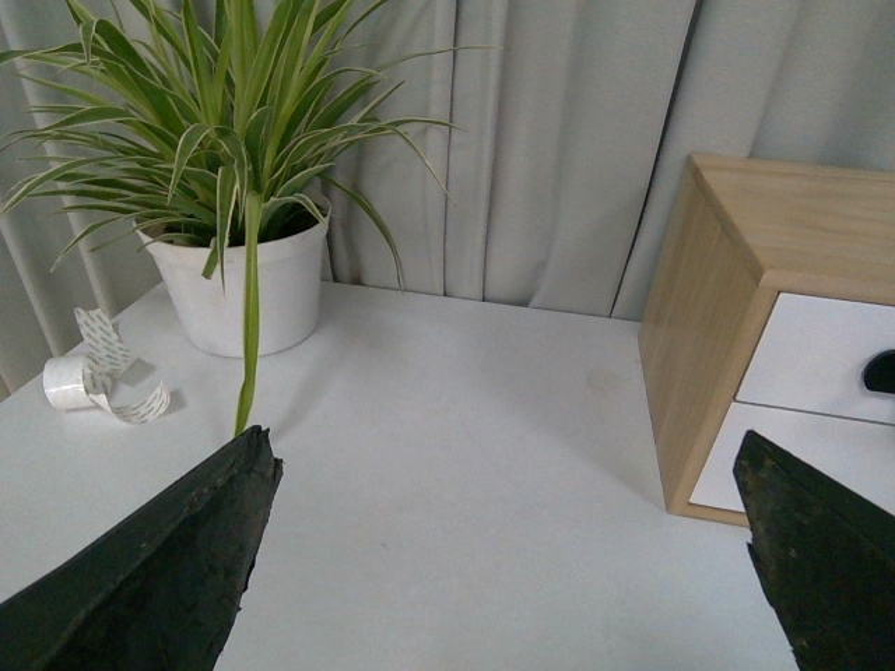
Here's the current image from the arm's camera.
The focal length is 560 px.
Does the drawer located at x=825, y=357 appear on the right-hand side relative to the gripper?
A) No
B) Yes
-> B
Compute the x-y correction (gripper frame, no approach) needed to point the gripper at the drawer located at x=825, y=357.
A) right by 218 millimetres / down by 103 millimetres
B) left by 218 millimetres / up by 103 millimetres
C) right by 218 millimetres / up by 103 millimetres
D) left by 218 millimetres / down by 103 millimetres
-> A
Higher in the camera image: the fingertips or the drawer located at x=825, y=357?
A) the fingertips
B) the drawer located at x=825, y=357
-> B
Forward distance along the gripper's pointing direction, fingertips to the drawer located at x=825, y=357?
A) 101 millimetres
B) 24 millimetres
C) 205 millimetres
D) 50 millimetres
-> C
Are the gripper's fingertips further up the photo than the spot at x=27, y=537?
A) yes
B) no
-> A
